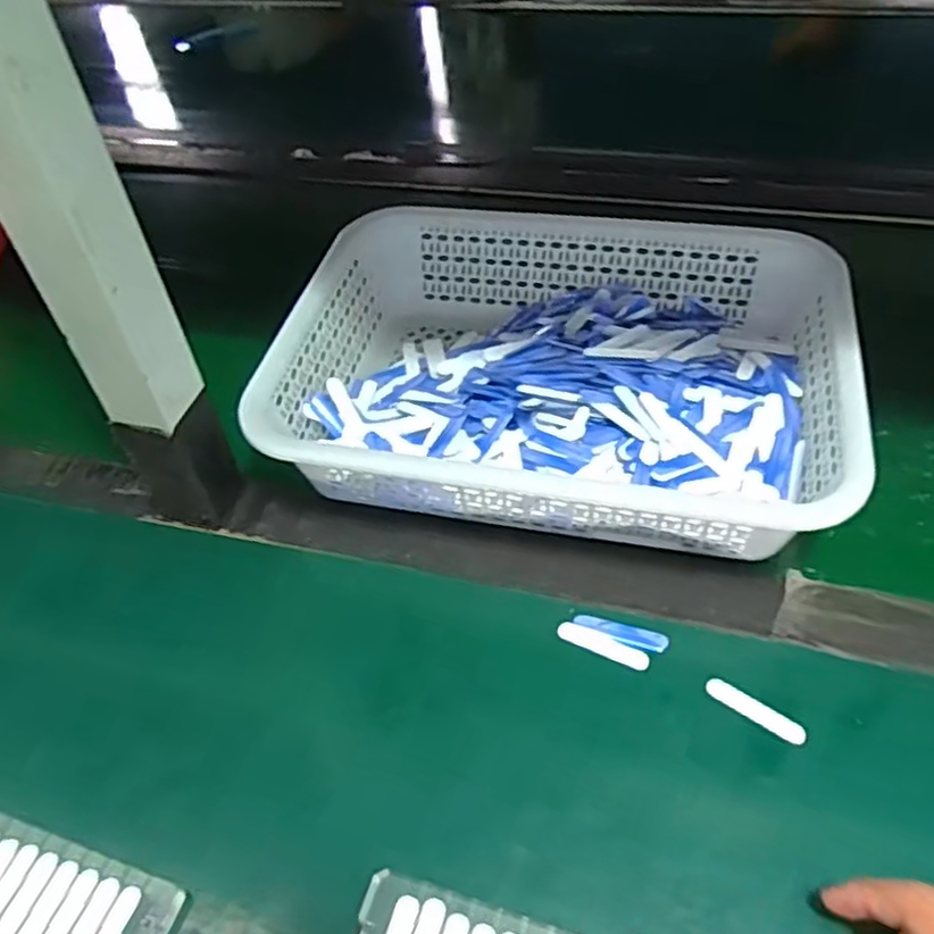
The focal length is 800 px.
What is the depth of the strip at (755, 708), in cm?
41.2
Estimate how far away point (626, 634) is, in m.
0.447
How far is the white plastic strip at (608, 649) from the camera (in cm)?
44.3
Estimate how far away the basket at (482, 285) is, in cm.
54.5
